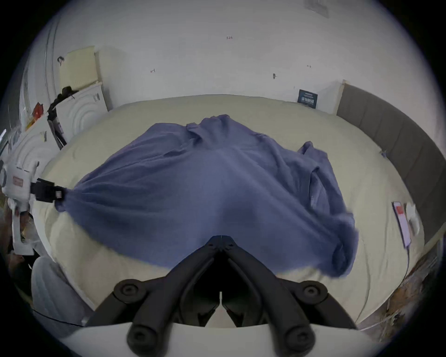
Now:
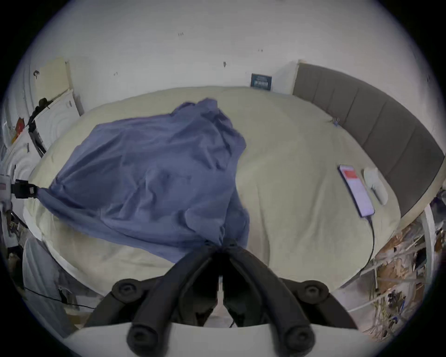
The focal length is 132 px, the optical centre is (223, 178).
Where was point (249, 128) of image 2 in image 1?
[334, 161]
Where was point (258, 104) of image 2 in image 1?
[323, 129]
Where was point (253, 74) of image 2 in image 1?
[301, 90]
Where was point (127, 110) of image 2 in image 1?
[173, 112]
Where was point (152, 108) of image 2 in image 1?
[210, 114]
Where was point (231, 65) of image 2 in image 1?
[279, 78]
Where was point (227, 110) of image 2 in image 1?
[302, 133]
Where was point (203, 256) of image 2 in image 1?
on the gripper
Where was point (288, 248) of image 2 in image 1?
[375, 282]
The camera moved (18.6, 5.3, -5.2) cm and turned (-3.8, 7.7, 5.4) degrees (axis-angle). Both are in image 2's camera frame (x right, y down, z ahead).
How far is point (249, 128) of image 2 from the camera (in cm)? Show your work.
Match in image 1: (334, 161)
Lens distortion: too large to triangulate
Depth by eye ≈ 36.2 cm
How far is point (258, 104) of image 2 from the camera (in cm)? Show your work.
Match in image 1: (323, 129)
Lens distortion: too large to triangulate
Depth by eye ≈ 51.6 cm
